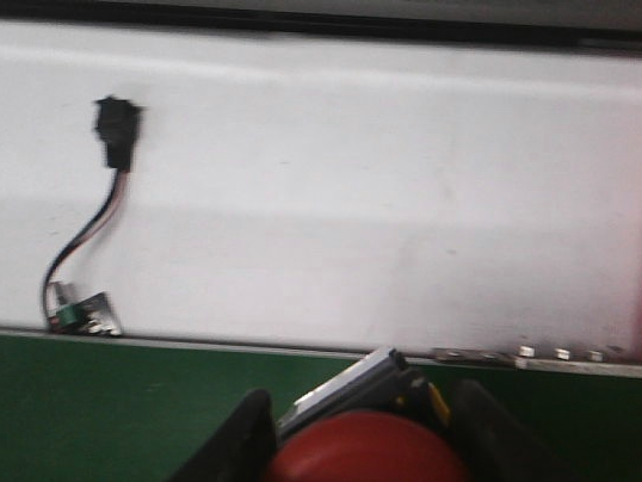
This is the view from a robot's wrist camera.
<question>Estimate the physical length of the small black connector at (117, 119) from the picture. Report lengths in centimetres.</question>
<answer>3.8</answer>
